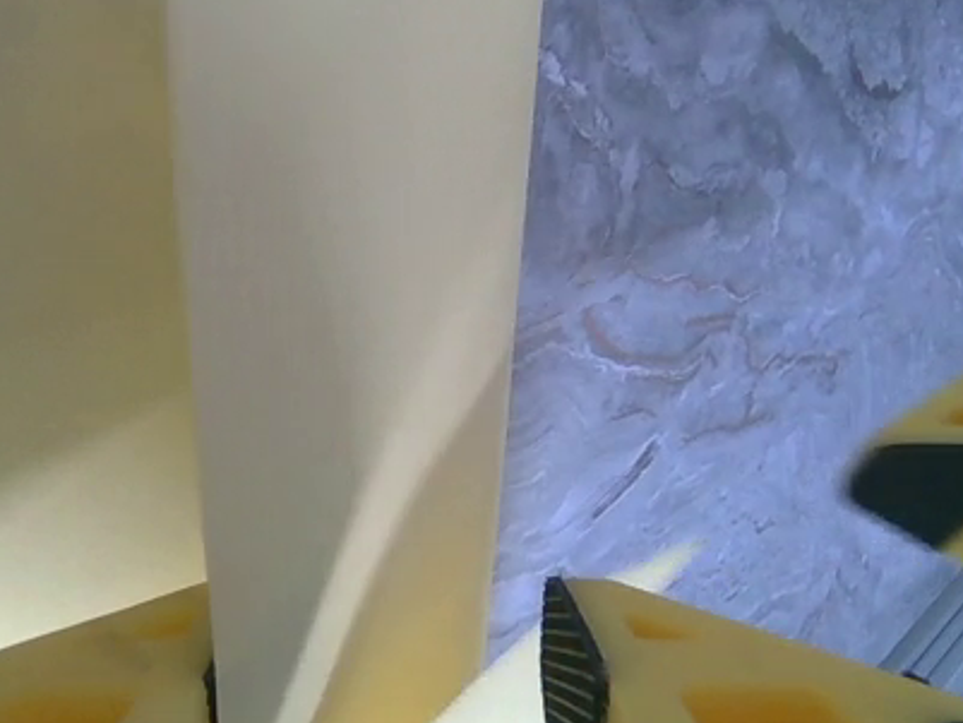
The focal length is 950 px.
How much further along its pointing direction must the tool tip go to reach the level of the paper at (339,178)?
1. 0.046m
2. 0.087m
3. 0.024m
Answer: 1. 0.046m
